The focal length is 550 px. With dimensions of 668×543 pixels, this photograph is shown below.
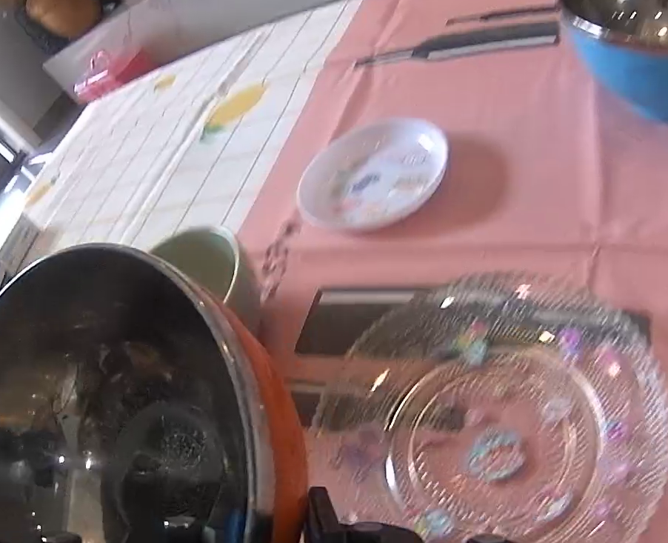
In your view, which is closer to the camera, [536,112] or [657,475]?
[657,475]

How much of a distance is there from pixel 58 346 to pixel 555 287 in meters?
0.21

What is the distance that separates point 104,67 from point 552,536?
7.658 feet

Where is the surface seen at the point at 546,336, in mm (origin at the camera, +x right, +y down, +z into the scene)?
(92, 25, 225)

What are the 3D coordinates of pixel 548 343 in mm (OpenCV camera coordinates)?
(91, 28, 223)

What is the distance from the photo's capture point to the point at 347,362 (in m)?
0.27

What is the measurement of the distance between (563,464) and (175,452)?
14.0 cm

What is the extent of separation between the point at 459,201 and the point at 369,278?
68 millimetres

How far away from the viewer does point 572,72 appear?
336mm

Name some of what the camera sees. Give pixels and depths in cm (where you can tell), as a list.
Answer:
- orange bowl (107, 403): 15.7 cm
- clear glass plate (495, 418)

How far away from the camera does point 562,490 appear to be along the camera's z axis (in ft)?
0.60

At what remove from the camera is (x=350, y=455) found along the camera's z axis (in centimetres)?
22.9

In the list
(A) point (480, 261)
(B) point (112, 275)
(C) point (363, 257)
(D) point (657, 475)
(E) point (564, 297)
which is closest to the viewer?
(B) point (112, 275)

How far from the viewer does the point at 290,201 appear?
14.76 inches

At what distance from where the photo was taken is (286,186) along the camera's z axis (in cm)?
38.9

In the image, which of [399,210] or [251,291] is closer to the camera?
[251,291]

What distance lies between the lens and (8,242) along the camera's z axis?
0.54 meters

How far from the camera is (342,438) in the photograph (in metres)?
0.24
